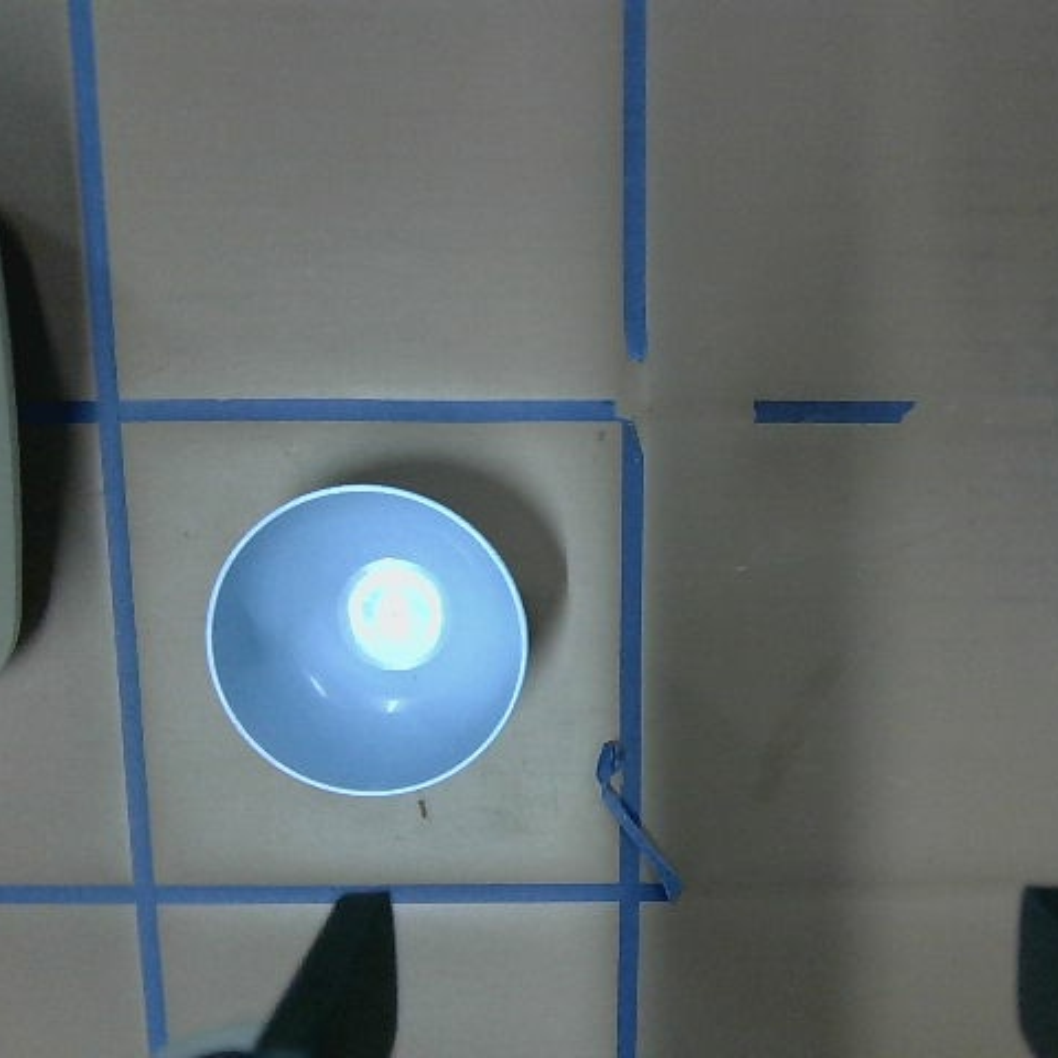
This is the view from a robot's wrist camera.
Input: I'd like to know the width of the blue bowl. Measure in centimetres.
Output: Approximately 13.3 cm
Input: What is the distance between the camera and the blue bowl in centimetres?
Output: Approximately 46.5 cm
